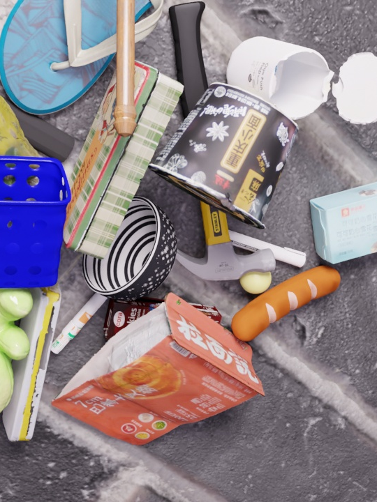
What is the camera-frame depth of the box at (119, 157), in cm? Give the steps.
Opposite edges: (154, 67), (72, 249)
True size parallel to the image plane ≈ 21.5 cm
Size in the image = √((154 − 72)² + (249 − 67)²) = 200 px
Focal length ≈ 640 px
Distance from the camera = focal length × true size ÷ size in the image = 640 × 21.5 ÷ 200 = 68.8 cm
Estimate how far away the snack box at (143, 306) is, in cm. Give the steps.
Opposite edges: (103, 327), (218, 309)
True size parallel to the image plane ≈ 14.8 cm
Size in the image = √((218 − 103)² + (327 − 309)²) = 116 px
Distance from the camera = focal length × true size ÷ size in the image = 640 × 14.8 ÷ 116 = 81.7 cm
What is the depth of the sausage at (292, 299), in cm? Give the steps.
Opposite edges: (232, 331), (337, 270)
True size parallel to the image plane ≈ 15.5 cm
Size in the image = √((337 − 232)² + (331 − 270)²) = 121 px
Distance from the camera = focal length × true size ÷ size in the image = 640 × 15.5 ÷ 121 = 82.0 cm
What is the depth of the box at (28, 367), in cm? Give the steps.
Opposite edges: (44, 287), (13, 441)
True size parallel to the image plane ≈ 19.2 cm
Size in the image = √((44 − 13)² + (441 − 287)²) = 157 px
Distance from the camera = focal length × true size ÷ size in the image = 640 × 19.2 ÷ 157 = 78.3 cm
